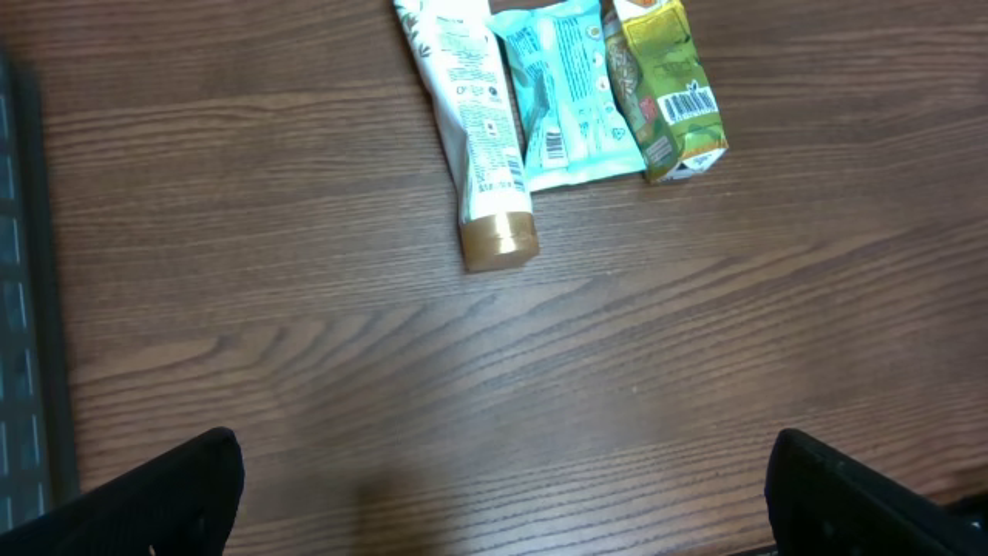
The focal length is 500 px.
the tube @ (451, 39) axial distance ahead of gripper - 29.5 cm
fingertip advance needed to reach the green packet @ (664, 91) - 26.8 cm
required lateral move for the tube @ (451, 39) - left
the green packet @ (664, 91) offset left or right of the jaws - right: 10.7 cm
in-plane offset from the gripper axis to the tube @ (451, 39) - left: 2.9 cm, up: 6.9 cm
